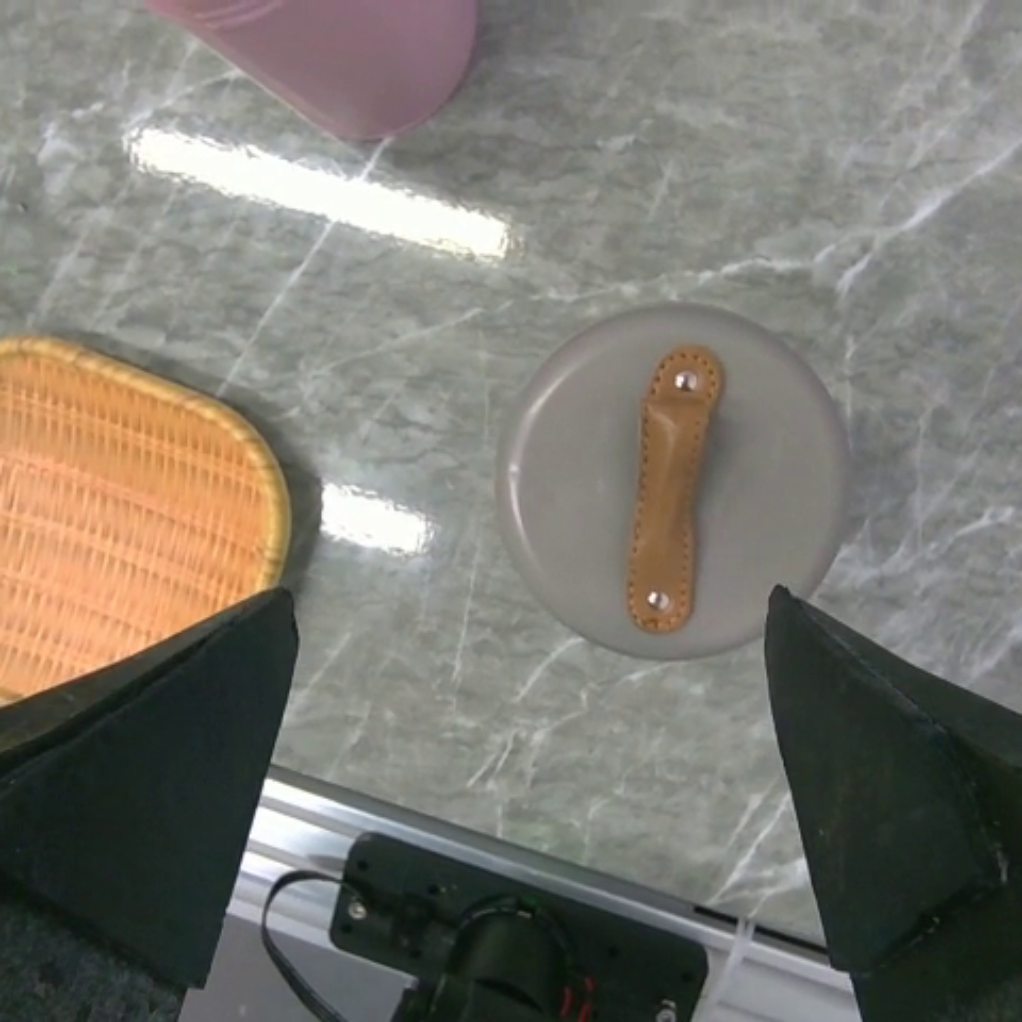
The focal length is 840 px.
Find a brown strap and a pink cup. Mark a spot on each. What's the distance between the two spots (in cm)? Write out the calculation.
Brown strap: pixel (688, 382), depth ≈ 23.6 cm
Pink cup: pixel (365, 69), depth ≈ 32.5 cm
Difference across the image ≈ 17.6 cm
Depth difference = 32.5 - 23.6 = 8.9 cm
Total distance = √(difference across the image² + depth difference²) = √(17.6² + 8.9²) = 19.7 cm
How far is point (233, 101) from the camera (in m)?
0.404
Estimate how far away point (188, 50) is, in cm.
40.4
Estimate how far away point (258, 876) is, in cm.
46.7
